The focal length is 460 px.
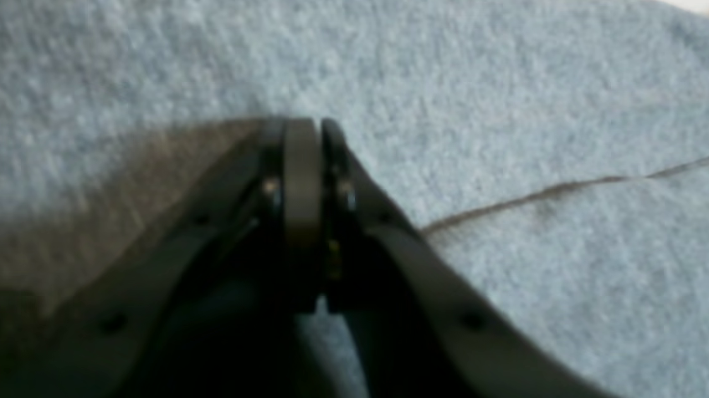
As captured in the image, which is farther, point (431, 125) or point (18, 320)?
point (431, 125)

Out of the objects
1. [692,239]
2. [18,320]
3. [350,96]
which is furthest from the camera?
[692,239]

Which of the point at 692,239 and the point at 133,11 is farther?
the point at 692,239

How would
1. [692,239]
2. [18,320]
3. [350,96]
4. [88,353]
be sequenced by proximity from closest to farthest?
1. [88,353]
2. [18,320]
3. [350,96]
4. [692,239]

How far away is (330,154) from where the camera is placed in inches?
4.16

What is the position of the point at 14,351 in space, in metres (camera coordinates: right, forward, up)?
(-0.071, 0.089, -0.032)

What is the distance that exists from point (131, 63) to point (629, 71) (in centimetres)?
16.2

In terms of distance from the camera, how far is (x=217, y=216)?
85mm

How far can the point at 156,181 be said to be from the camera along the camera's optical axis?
109 millimetres

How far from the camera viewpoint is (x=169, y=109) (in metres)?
0.110

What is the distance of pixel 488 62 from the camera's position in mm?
145

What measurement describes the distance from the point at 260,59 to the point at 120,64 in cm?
3.5

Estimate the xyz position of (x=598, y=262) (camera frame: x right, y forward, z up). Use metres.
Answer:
(0.079, 0.161, -0.021)

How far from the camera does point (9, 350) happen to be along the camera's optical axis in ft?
0.290

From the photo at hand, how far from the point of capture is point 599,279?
161 millimetres

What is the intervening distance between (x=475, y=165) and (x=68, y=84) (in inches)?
4.56

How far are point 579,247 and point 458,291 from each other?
0.337 ft

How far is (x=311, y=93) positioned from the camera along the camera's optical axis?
0.125 metres

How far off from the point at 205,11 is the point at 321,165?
51mm

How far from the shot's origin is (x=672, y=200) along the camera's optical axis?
0.178 metres

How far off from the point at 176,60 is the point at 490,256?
0.105 m

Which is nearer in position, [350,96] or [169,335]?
[169,335]

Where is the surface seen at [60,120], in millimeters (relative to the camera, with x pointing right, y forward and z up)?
(-70, 99, 18)
